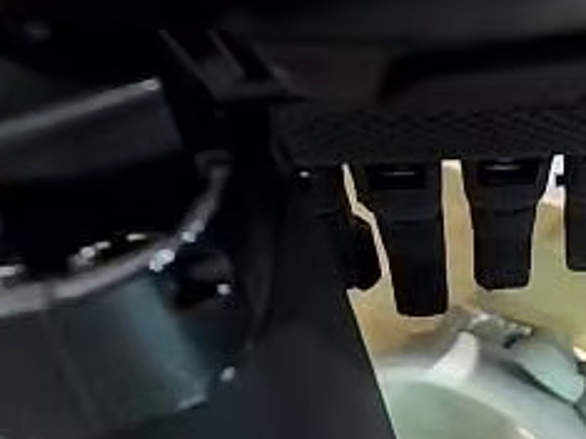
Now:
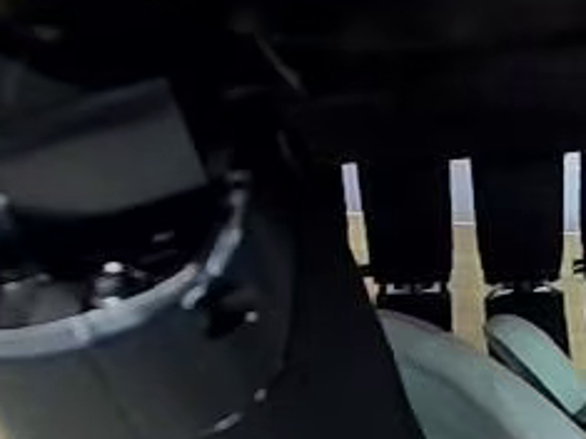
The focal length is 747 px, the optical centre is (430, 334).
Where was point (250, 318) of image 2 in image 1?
on the gripper
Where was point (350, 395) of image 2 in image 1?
on the gripper
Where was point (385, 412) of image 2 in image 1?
on the gripper
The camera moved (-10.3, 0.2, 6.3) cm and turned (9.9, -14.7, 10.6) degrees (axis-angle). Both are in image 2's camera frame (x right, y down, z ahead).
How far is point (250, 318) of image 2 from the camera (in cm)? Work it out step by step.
Same point in image 1: it moves with the camera, so can't triangulate
Estimated depth ≈ 5.9 cm
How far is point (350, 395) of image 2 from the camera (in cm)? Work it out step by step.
Same point in image 1: it moves with the camera, so can't triangulate
Estimated depth ≈ 6.7 cm
